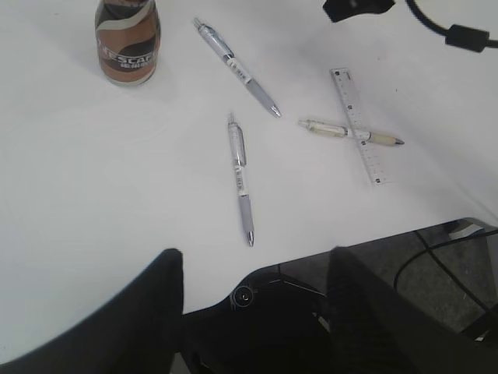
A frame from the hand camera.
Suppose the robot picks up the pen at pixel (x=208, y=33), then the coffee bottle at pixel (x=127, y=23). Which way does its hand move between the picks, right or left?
left

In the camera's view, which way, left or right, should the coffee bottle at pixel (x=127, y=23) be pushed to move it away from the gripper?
left

